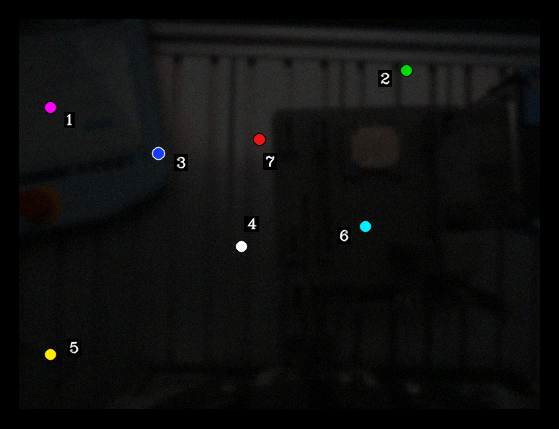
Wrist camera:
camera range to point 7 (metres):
0.420
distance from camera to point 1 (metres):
0.388
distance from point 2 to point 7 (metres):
0.179
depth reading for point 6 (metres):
0.412
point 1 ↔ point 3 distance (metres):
0.119
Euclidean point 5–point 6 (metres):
0.360
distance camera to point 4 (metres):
0.415
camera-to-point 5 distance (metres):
0.406
